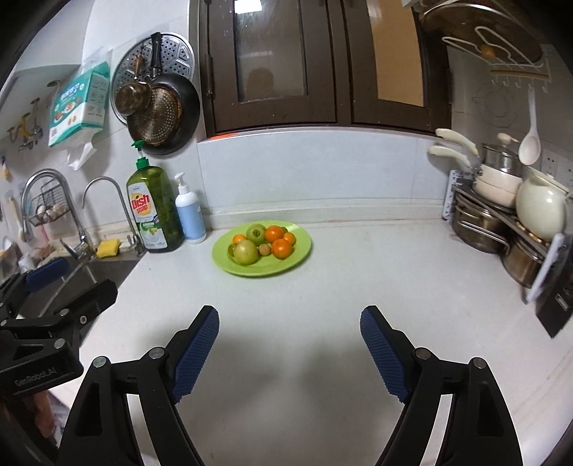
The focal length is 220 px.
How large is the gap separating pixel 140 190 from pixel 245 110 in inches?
13.58

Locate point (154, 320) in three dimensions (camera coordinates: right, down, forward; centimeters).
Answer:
(-24.3, 13.2, 33.0)

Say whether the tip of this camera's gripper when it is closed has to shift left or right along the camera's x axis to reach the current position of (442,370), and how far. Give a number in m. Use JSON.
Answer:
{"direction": "right", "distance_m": 0.057}

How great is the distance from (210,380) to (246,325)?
107mm

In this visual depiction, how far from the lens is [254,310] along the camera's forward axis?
1.153ft

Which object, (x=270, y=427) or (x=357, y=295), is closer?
(x=270, y=427)

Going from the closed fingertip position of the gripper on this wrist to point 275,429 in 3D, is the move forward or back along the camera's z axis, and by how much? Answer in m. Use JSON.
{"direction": "forward", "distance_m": 0.057}

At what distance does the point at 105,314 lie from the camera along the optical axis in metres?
0.33

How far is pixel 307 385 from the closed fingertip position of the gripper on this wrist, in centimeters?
17.5

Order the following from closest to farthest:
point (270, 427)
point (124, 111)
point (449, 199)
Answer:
point (270, 427)
point (124, 111)
point (449, 199)

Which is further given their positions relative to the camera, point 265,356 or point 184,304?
point 184,304

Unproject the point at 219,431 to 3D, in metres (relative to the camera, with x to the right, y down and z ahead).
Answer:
(-0.081, 0.215, 0.181)

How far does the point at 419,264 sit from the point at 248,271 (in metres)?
0.36

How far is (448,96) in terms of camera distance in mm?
442

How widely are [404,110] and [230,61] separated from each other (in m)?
0.52

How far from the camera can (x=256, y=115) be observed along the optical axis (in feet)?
1.72

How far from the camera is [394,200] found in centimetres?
58.1

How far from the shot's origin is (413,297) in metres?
0.34

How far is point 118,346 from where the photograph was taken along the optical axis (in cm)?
27.2

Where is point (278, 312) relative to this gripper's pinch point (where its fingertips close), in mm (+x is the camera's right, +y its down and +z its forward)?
(-19, 70, 217)

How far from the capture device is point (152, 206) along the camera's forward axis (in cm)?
45.2

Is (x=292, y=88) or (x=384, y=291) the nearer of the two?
(x=384, y=291)

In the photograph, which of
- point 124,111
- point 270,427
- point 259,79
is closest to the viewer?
point 270,427

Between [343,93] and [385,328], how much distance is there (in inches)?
24.14

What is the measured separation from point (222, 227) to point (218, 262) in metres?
0.20

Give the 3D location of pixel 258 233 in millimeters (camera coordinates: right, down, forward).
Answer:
(-70, -31, 491)

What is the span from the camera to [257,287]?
1.315ft
